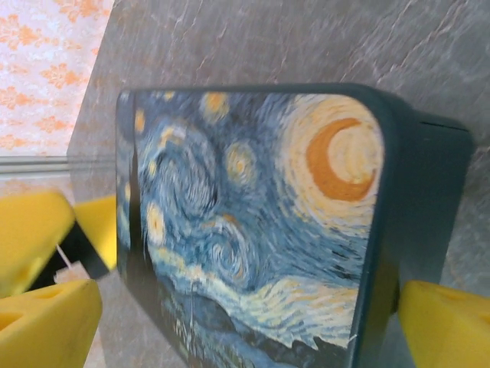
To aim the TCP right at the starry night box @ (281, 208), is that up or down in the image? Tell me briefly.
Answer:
Looks like up.
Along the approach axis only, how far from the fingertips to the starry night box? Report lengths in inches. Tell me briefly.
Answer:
0.2 inches.
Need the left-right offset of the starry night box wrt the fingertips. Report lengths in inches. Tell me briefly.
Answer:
Around 0.4 inches right.
